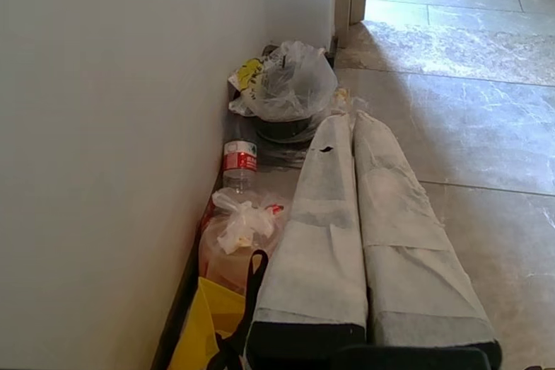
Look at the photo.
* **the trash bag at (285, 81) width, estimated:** 213 mm
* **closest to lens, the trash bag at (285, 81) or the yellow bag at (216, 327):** the yellow bag
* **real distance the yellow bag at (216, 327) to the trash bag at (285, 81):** 507 mm
